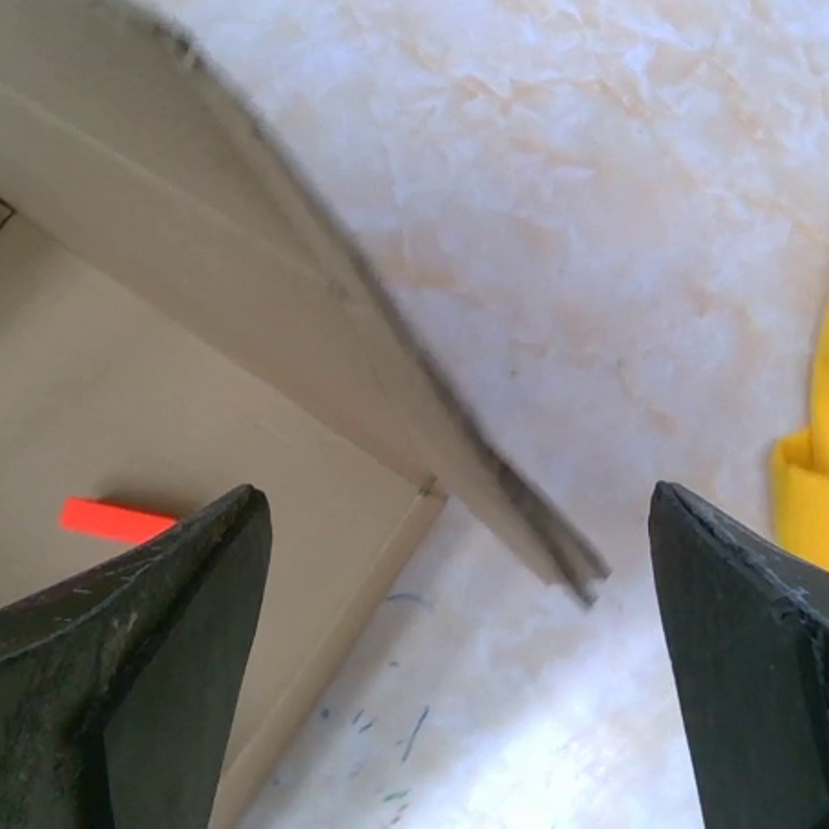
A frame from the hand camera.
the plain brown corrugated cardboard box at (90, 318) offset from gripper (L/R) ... 0.179 meters to the left
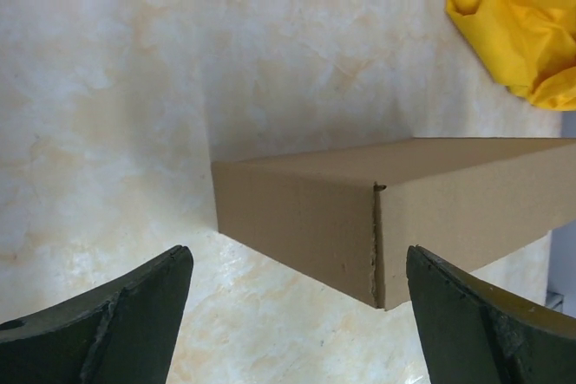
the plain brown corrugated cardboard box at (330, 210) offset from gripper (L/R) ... 0.017 meters to the right
